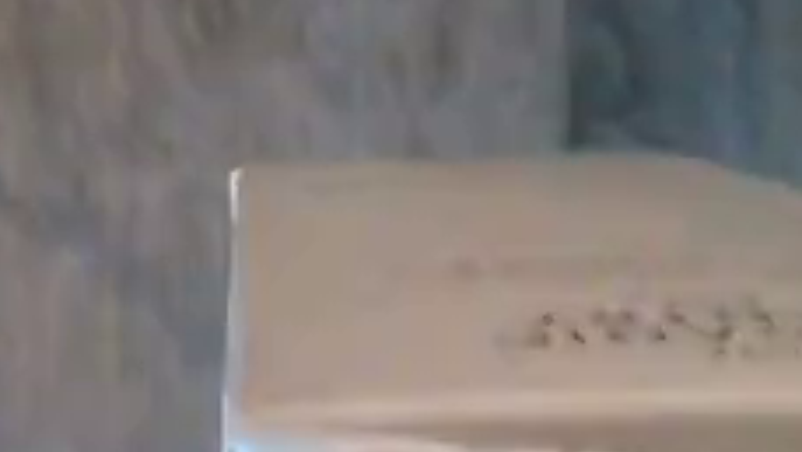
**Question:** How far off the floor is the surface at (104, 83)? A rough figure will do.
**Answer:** 0cm

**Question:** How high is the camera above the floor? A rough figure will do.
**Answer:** 44cm

